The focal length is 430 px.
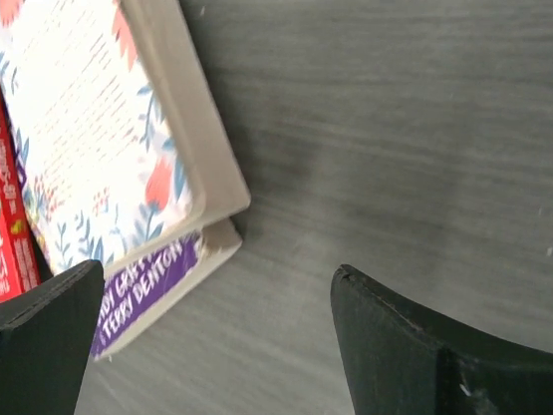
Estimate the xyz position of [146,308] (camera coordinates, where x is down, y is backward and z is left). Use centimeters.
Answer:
(5.6, -23.0, 7.1)

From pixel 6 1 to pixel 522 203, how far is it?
29.4cm

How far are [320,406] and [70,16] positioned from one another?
0.234 metres

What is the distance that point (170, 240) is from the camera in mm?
198

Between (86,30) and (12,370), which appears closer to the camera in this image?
(12,370)

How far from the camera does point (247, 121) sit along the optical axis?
0.229m

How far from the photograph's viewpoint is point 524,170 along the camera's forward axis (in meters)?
0.175

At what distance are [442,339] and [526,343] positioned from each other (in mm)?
114

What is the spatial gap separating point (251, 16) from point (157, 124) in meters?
0.087

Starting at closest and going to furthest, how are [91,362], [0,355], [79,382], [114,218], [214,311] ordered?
[0,355], [79,382], [114,218], [214,311], [91,362]

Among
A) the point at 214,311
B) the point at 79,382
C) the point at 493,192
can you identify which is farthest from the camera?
the point at 214,311

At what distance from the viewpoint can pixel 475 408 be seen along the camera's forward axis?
0.226ft

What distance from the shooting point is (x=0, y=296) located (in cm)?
29.7

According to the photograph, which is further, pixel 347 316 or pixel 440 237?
pixel 440 237

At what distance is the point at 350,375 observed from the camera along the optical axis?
131 millimetres

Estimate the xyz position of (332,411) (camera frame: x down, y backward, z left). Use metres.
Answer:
(0.100, -0.212, -0.027)

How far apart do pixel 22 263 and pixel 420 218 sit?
25.8 centimetres

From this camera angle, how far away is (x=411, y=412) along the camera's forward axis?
9.0 centimetres

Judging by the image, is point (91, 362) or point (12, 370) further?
point (91, 362)

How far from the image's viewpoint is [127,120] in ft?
0.626

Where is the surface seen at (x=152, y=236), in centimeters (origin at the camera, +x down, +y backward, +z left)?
(1.3, -18.6, 5.5)

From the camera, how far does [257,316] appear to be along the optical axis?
230mm

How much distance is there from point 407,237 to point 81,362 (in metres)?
0.140
